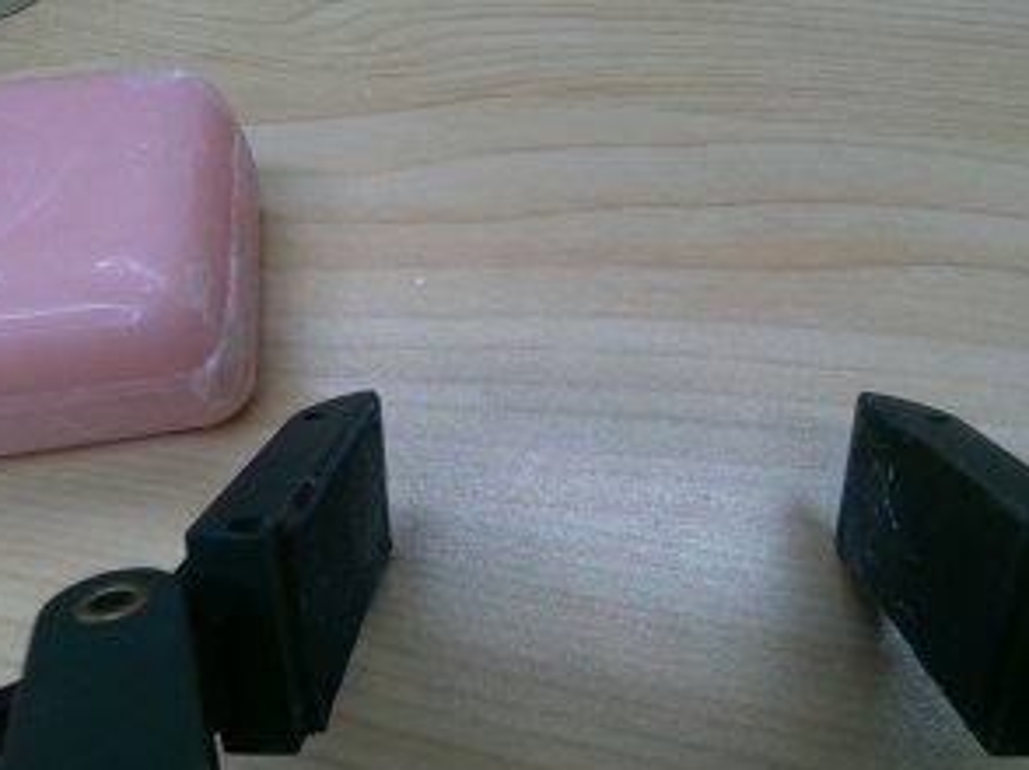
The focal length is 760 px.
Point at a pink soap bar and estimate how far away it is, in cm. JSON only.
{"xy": [36, 208], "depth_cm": 10.0}
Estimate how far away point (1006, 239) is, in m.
0.135
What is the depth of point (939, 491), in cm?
7.5
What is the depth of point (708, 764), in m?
0.094
